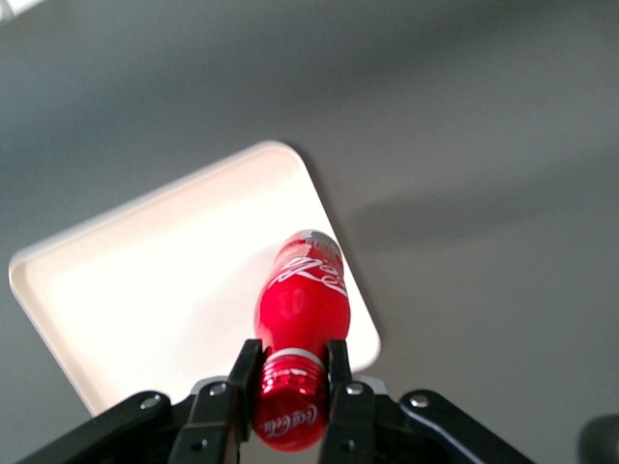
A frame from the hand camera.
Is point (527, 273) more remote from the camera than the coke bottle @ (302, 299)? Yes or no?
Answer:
yes
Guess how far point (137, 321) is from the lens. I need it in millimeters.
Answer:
438 millimeters or so.
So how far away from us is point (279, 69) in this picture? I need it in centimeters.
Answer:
Point (279, 69) sits about 36.4 centimeters away.
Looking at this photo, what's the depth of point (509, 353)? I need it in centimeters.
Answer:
It's 41.1 centimeters away.
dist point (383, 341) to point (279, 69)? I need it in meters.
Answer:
Close to 0.310 meters.
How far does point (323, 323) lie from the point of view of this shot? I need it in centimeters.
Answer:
It's roughly 16.4 centimeters from the lens.
